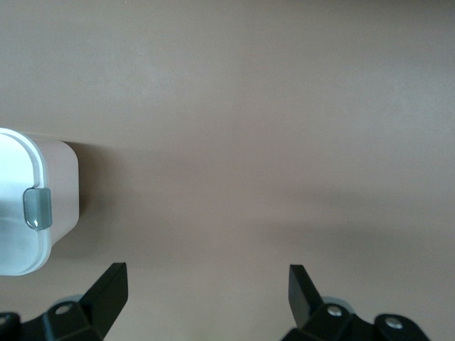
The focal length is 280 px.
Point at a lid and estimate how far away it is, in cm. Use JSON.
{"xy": [25, 212], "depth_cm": 40.2}
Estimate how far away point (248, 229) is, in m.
0.57
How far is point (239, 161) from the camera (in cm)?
55.0
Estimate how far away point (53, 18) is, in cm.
51.9
